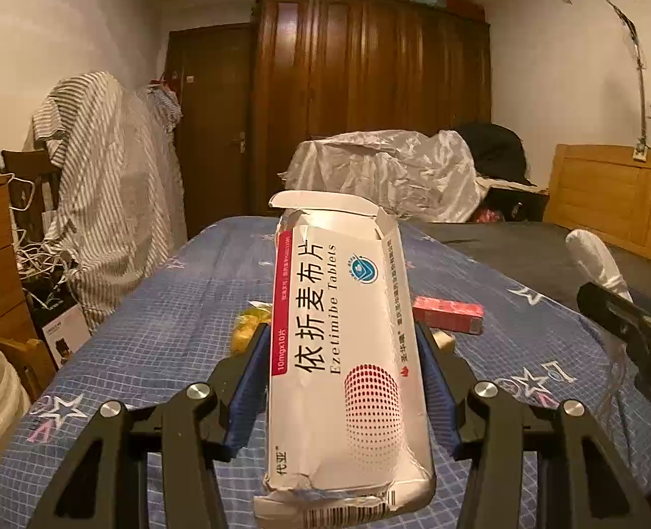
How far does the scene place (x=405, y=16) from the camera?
1817mm

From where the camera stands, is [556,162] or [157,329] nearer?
[157,329]

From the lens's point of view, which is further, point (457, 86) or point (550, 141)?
point (457, 86)

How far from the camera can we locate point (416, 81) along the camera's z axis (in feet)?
6.521

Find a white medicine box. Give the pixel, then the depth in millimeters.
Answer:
(341,327), 98 millimeters

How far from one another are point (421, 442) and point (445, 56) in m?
2.689

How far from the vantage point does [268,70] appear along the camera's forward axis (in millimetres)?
1862

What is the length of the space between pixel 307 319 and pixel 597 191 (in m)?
1.822

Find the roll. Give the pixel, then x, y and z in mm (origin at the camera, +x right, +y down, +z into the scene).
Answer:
(593, 255), at (162, -4, 138)

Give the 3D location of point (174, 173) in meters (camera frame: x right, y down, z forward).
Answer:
(-1.119, -0.662, 2.040)

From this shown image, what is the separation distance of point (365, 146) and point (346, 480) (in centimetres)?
172.9

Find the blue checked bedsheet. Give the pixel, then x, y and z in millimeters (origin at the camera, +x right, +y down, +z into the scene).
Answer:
[163, 327], at (-265, 102, 456)

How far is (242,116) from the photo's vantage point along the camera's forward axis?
2377mm

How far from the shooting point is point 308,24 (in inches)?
70.04

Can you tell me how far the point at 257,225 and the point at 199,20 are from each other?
2.347m

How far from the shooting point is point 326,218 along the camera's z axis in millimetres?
126

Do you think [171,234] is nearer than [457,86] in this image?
Yes

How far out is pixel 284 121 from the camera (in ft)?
6.507

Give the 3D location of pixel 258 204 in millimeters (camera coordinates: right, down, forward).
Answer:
(-470, -415, 2121)

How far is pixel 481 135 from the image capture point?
1.811 metres
